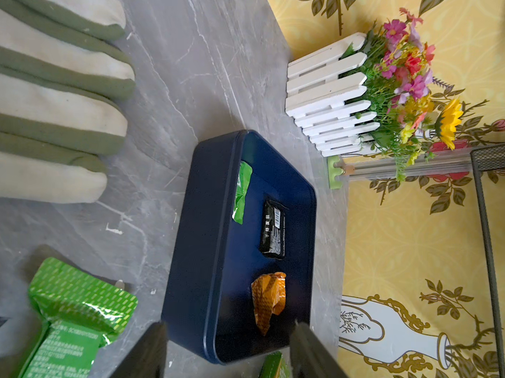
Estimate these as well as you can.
Prompt: Which side of the black packet @ (x=271, y=247) is its near side to the gripper, left or right, as the camera sees it?
Response: left

Prompt: Which way, right or left, would I slide the gripper in a photo edit to move it toward the black packet @ (x=271, y=247)?
Response: right

Prompt: Cropping in from just one edge, from which edge, bottom or top, would the bright green packet @ (x=245, y=183) survive longer than the black packet @ (x=271, y=247)?
Response: bottom

